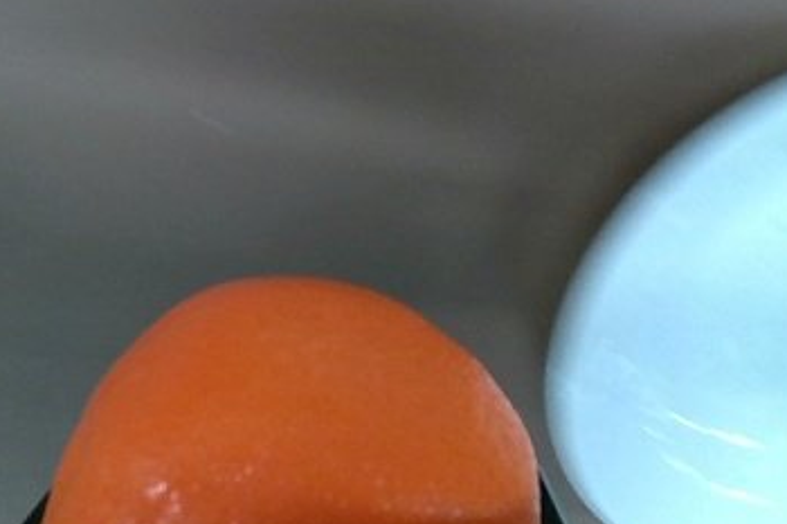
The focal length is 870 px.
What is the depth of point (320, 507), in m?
0.107
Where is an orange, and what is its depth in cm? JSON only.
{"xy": [293, 507], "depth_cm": 10.7}
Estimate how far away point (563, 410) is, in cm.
30.8
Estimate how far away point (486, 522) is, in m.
0.114
